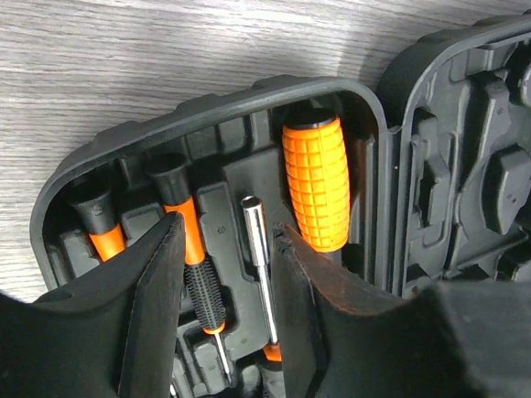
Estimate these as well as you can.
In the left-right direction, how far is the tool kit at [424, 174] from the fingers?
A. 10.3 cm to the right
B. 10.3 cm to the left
A
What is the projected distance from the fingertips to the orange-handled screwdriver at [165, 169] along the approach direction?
1.3 cm.
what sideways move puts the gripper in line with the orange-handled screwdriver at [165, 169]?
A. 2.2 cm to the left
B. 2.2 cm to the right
A
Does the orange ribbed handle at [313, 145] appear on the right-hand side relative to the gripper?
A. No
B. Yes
B
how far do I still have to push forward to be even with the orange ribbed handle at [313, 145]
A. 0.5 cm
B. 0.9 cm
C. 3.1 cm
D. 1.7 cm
C
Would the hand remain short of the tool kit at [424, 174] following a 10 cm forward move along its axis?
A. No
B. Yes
A
